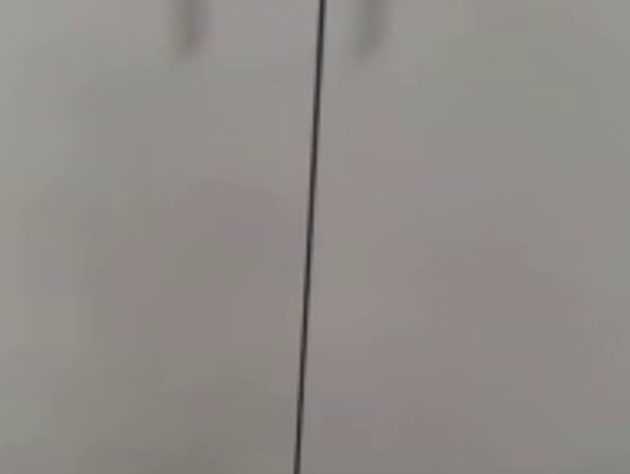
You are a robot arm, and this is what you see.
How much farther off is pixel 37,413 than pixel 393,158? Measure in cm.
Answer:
8
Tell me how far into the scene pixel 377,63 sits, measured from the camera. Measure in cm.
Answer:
50
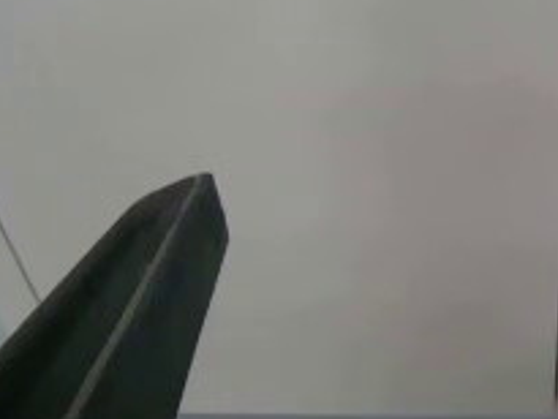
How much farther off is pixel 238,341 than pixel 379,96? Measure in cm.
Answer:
17
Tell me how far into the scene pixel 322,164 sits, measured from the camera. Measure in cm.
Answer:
58
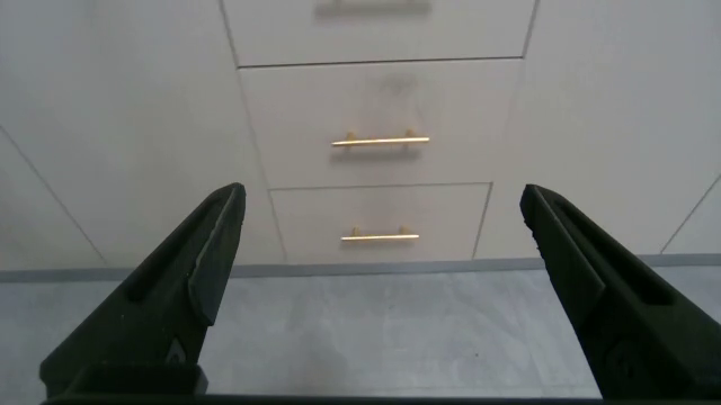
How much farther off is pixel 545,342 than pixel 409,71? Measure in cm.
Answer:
22
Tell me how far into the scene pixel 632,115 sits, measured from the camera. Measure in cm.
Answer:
57
